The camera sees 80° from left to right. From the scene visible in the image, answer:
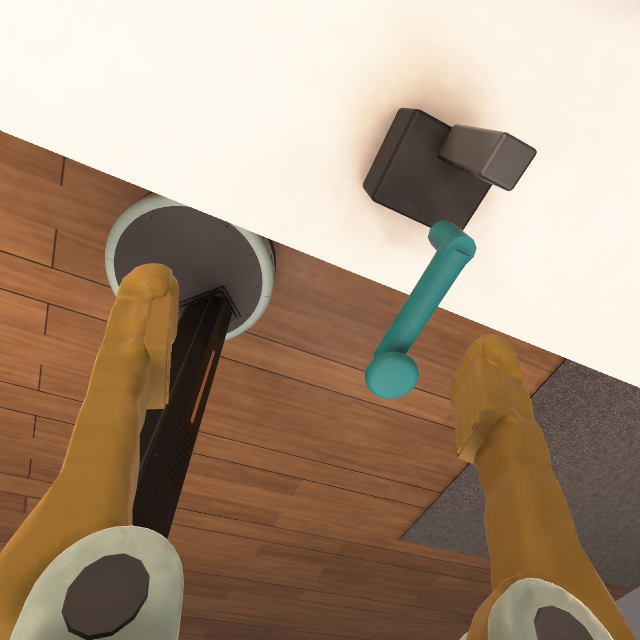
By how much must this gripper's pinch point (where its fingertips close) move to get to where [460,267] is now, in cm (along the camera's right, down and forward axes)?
(6.0, -2.8, 3.0)

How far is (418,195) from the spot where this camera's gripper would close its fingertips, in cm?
11.9

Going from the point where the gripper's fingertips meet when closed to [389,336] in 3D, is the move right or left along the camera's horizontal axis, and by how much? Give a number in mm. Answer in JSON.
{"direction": "right", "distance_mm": 33}

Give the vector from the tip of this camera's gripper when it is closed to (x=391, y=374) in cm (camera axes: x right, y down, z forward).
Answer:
(3.2, 2.1, 4.3)

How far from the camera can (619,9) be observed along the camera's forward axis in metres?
0.205

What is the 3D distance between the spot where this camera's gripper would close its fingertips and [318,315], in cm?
114.8

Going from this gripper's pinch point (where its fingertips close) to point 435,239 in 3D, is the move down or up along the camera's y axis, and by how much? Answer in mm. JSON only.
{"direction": "up", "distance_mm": 42}

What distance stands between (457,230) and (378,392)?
83mm

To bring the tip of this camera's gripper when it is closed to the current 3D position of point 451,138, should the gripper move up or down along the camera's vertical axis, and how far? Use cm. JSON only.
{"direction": "up", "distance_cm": 9.6}

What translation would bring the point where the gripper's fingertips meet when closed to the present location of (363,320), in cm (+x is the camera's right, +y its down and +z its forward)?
(14.8, -0.3, 116.8)

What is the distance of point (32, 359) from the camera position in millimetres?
1307

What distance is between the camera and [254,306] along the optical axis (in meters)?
1.026

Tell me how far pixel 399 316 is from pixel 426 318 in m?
0.013

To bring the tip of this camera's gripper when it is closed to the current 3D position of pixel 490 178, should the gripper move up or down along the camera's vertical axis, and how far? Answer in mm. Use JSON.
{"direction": "up", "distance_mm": 63}

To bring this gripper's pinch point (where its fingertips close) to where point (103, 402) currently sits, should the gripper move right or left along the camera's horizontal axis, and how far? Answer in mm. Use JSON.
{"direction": "left", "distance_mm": 45}

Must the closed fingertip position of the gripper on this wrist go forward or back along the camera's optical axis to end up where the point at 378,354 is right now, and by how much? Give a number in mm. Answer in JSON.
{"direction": "forward", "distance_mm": 56}

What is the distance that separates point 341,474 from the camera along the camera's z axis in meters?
1.711

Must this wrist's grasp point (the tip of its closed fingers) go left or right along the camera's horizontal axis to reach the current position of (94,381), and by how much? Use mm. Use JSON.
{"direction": "left", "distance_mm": 49}

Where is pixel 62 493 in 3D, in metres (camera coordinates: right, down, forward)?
(-0.040, 0.027, 0.058)
